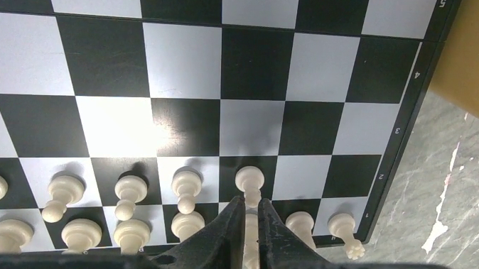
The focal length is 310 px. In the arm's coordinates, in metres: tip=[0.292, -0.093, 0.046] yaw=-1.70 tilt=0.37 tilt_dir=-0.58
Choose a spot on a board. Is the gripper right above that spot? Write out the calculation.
Board: pixel (144, 85)
Going straight down, the gripper lands at: (246, 177)
Error right in the image ≈ -0.044 m
Error up in the image ≈ 0.052 m
Image right, in the arm's axes = (cos(yaw), sin(yaw)) = (cos(-1.70), sin(-1.70)) = (-0.129, -0.992)
Image up, in the arm's axes = (-sin(yaw), cos(yaw)) = (0.992, -0.129)
Move = error right * image right + error up * image up = -0.044 * (-0.129, -0.992) + 0.052 * (0.992, -0.129) = (0.057, 0.037) m
Goal = tip + move = (0.292, -0.093) + (0.057, 0.037) = (0.349, -0.056) m
Distance to move = sqrt(0.057^2 + 0.037^2) = 0.068 m
Lined up (within 0.02 m)? 0.068 >= 0.02, so no
